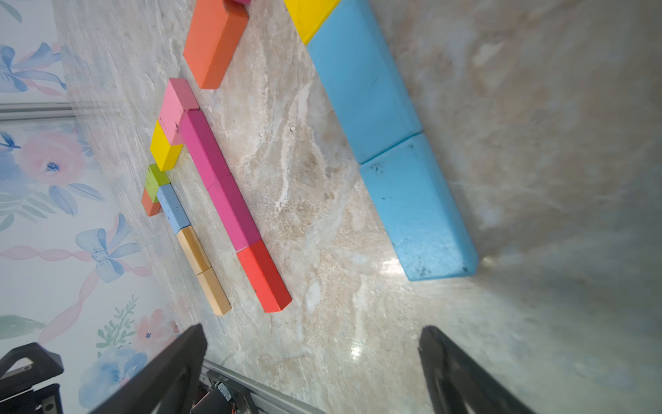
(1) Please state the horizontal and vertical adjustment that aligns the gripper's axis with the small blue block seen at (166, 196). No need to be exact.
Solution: left by 202 mm and down by 38 mm
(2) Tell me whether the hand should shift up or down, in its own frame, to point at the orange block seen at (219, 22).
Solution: up
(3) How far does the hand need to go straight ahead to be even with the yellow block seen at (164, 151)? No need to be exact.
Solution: 194 mm
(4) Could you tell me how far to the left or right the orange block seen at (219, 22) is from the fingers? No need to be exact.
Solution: left by 61 mm
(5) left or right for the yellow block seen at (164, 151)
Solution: left
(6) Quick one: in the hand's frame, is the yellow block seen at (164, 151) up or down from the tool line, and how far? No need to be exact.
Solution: up by 24 mm
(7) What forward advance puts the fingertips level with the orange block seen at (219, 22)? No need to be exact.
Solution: 110 mm
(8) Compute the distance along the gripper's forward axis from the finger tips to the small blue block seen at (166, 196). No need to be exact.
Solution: 218 mm
